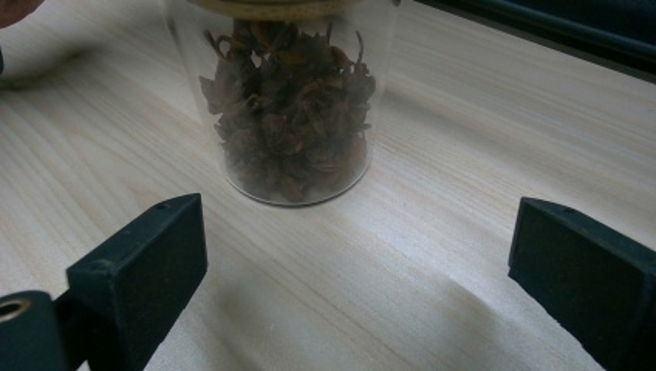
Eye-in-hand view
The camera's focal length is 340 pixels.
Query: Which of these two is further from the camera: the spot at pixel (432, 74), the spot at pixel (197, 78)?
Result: The spot at pixel (432, 74) is the farther one.
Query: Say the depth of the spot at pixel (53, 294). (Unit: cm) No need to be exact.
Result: 11cm or so.
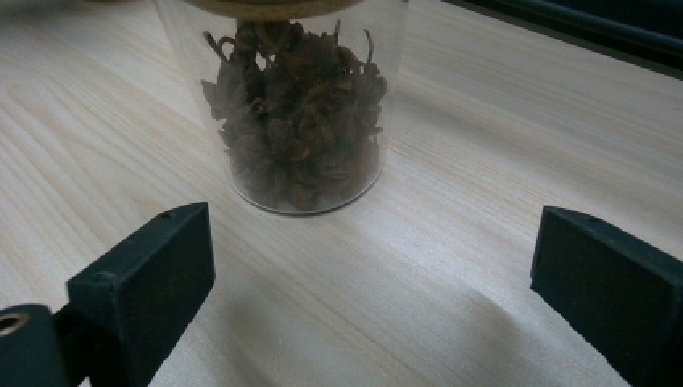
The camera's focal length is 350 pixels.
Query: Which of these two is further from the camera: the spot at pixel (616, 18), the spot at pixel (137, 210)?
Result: The spot at pixel (616, 18) is the farther one.
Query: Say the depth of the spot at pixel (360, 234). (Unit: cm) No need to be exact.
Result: 12cm or so.
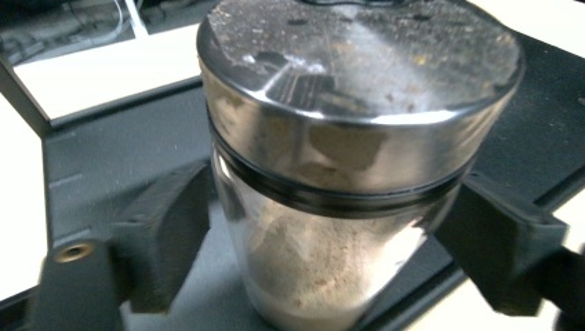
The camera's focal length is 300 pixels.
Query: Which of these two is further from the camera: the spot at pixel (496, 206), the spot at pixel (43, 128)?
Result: The spot at pixel (43, 128) is the farther one.
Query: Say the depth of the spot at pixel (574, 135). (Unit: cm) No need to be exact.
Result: 19cm or so.
